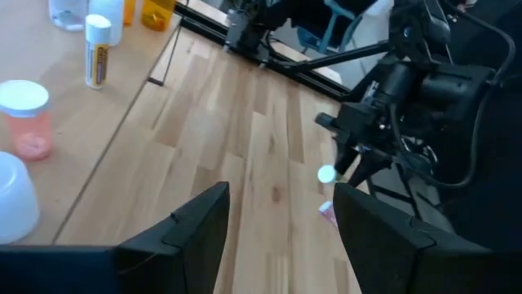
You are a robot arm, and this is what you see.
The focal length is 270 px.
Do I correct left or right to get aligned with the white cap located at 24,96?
left
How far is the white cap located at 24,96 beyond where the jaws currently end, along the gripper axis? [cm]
7.1
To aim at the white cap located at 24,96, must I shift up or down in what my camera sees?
up
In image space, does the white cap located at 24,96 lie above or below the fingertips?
above
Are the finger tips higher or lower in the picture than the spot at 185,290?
higher
